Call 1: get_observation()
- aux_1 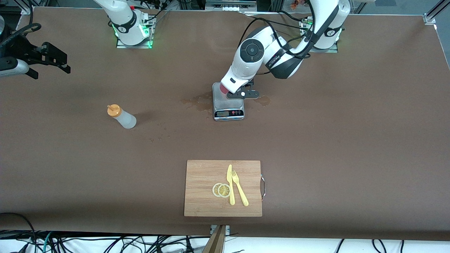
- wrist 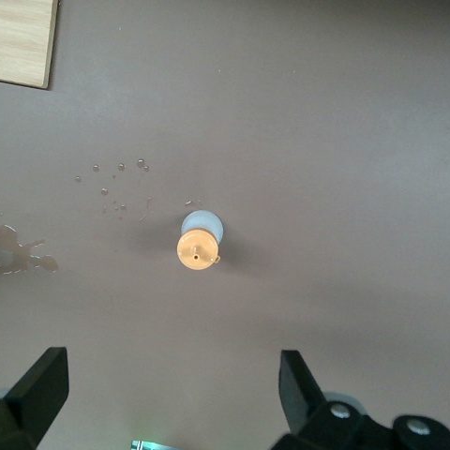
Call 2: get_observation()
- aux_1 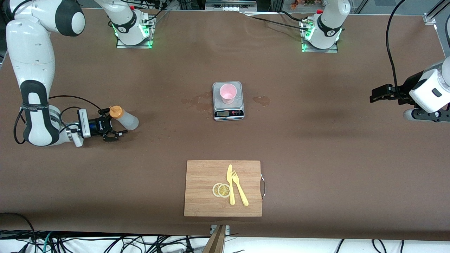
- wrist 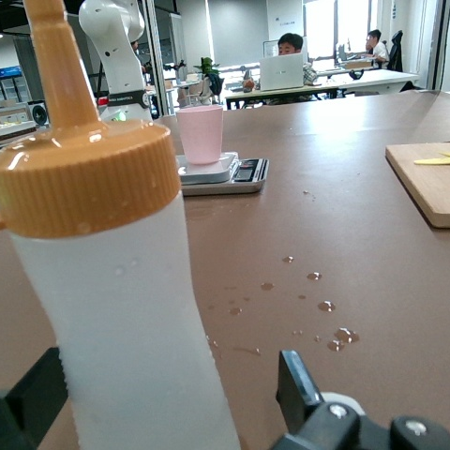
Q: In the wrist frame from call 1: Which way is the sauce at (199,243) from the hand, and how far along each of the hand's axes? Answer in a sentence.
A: The fingertips will meet the sauce at (199,243) after a gripper-frame move of 1.2 cm right, 0.5 cm up and 29.7 cm forward.
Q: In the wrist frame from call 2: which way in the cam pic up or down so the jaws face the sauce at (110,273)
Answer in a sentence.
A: The gripper, to aim squarely at the sauce at (110,273), must move in the image up.
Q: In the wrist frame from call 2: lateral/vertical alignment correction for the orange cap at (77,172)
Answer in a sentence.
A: You point straight at the orange cap at (77,172) after moving 2.1 cm left and 8.1 cm up.
